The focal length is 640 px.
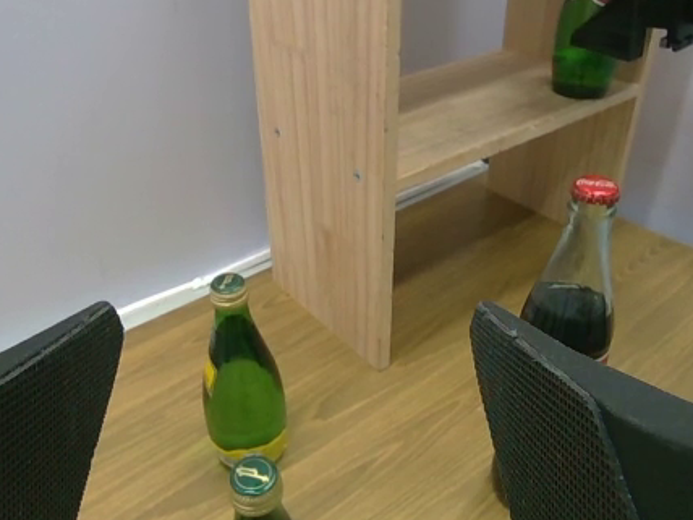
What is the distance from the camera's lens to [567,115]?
66.3 cm

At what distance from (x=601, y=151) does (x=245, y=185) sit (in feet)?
1.453

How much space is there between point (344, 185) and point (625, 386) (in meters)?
0.492

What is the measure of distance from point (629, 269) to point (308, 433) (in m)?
0.462

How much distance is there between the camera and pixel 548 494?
103mm

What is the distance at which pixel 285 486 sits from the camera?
0.538 meters

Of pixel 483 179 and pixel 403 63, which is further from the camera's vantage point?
pixel 483 179

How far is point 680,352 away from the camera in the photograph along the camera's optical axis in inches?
26.46

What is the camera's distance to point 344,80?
0.521m

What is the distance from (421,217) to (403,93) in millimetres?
235

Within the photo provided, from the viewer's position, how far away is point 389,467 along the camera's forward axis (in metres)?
0.556

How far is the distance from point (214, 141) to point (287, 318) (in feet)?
0.719

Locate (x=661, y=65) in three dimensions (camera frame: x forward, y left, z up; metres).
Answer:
(0.829, -0.409, 0.253)

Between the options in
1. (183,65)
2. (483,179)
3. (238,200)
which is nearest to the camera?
(183,65)

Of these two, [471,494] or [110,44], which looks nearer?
[471,494]

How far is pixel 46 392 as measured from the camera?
0.355 feet

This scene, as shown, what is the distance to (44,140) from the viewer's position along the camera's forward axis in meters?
0.597

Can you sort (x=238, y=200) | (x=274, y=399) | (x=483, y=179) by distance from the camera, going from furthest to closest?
(x=483, y=179) → (x=238, y=200) → (x=274, y=399)

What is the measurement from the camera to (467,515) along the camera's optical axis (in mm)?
516

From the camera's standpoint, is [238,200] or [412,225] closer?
[238,200]

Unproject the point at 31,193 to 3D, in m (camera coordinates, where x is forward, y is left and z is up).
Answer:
(0.612, 0.313, 0.066)

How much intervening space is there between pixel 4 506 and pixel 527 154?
2.864 feet

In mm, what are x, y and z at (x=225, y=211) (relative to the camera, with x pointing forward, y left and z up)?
(772, 149, 60)
